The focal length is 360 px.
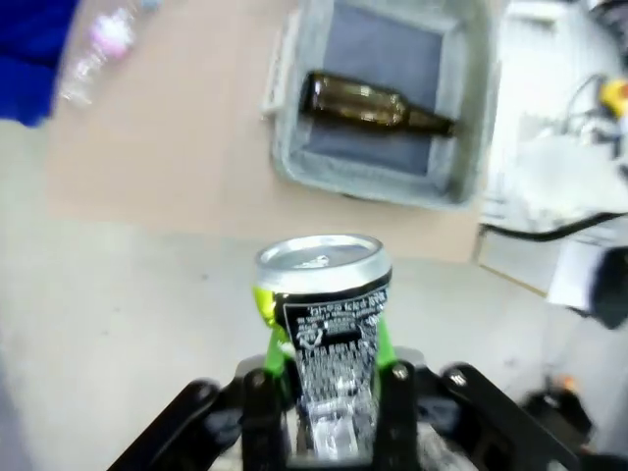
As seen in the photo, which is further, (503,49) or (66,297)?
(66,297)

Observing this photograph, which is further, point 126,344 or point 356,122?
point 126,344

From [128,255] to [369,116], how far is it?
1196mm

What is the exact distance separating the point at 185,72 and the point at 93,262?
3.823 feet

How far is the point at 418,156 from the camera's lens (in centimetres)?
43.2

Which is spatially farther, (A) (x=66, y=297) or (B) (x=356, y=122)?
(A) (x=66, y=297)

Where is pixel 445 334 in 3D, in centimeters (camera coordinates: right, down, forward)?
(59.2, 41.8, 149.1)

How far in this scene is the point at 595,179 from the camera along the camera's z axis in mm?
431

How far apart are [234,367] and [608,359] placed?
2.439 meters

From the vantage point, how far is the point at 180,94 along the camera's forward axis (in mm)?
385

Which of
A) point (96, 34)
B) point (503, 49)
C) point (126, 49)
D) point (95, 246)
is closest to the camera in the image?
point (96, 34)

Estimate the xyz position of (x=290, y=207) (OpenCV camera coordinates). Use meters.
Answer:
(-0.029, -0.041, 0.429)

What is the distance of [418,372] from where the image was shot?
0.351 ft

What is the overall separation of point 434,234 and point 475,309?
1219mm

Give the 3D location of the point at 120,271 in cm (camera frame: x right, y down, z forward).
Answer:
(-76.9, 12.0, 126.3)

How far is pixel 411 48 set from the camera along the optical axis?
407 millimetres

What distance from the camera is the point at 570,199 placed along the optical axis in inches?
19.73

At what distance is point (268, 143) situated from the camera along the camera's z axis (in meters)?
0.411

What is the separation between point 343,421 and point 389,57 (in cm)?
42.5

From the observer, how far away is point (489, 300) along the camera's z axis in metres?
1.490

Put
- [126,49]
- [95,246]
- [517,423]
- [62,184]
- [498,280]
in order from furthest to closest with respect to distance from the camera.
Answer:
[498,280], [95,246], [62,184], [126,49], [517,423]

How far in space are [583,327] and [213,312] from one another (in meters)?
2.033

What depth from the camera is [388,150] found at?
16.76 inches
